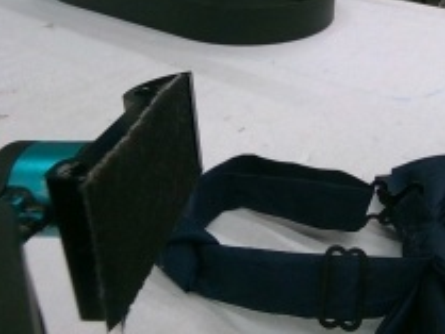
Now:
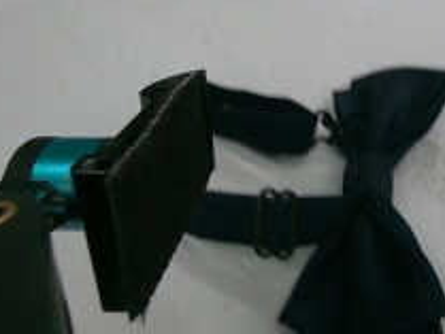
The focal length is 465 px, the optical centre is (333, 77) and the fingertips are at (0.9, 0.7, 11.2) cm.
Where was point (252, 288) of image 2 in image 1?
out of view
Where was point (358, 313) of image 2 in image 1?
out of view
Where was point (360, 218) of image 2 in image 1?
[430, 283]
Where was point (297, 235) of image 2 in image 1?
[364, 302]
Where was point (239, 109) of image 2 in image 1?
[288, 179]
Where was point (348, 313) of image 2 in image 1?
out of view
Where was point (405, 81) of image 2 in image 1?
out of view
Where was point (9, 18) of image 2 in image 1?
[41, 98]
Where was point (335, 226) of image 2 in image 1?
[404, 292]
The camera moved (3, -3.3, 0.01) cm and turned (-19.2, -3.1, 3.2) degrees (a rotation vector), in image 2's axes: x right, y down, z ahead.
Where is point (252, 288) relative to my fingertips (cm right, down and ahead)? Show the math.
In image 1: out of view, so can't triangulate
Depth ≈ 15.0 cm
Right of the camera = (x - centre x) * depth / focal length = (252 - 333) * 15.0 / 465 = -2.6 cm
Down from the camera = (y - centre y) * depth / focal length = (288 - 77) * 15.0 / 465 = 6.8 cm
From the fingertips = (right, down, depth) - fingertips = (-2.6, 6.8, 15.0) - (0.9, 0.7, 11.2) = (-3.5, 6.1, 3.8) cm
Is that point where the fingertips would close? no
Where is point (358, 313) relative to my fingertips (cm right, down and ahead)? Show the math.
In image 1: out of view, so can't triangulate
Depth ≈ 13.6 cm
Right of the camera = (x - centre x) * depth / focal length = (358 - 333) * 13.6 / 465 = 0.7 cm
Down from the camera = (y - centre y) * depth / focal length = (313 - 77) * 13.6 / 465 = 6.9 cm
From the fingertips = (right, down, depth) - fingertips = (0.7, 6.9, 13.6) - (0.9, 0.7, 11.2) = (-0.2, 6.2, 2.4) cm
Is that point where the fingertips would close? no
